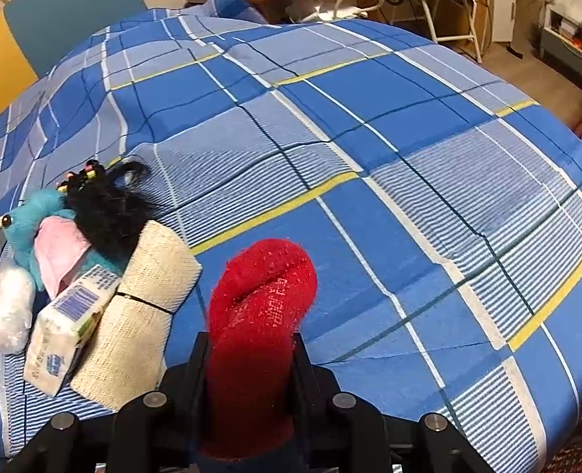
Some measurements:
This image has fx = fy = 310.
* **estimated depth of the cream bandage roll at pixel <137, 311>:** 14.1 centimeters
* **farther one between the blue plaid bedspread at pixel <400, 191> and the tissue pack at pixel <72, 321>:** The blue plaid bedspread
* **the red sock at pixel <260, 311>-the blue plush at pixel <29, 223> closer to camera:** The red sock
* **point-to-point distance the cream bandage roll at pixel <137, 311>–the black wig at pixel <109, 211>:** 8.1 centimeters
